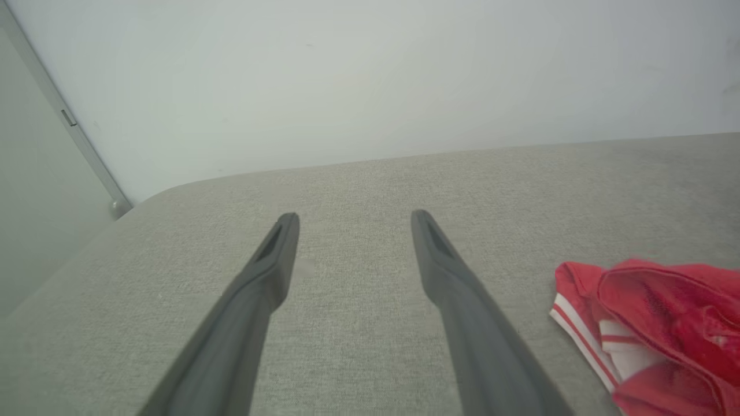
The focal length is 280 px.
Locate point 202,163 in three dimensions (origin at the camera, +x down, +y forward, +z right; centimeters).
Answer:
(-8.5, 65.5, -39.3)

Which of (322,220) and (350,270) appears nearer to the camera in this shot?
(350,270)

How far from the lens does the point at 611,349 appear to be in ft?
0.499

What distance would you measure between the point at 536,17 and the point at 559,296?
0.514m

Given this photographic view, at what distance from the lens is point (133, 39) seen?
20.19 inches

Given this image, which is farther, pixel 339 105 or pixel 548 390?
pixel 339 105

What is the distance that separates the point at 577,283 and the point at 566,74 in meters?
0.516

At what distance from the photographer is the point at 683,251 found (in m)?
0.212

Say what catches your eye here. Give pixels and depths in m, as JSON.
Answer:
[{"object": "pale wall", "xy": [370, 75], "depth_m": 0.537}]

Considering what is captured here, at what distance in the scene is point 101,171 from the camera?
66.6cm

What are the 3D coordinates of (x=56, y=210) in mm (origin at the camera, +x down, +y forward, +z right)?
(24, 569, -677)

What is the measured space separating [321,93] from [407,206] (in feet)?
1.179

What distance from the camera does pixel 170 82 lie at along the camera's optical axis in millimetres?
557

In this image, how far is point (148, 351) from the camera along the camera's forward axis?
19.7 centimetres

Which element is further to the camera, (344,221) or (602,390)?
(344,221)

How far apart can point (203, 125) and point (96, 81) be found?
0.234 meters

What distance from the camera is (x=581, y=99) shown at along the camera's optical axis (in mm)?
551

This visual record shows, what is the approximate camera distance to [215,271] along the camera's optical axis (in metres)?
0.256
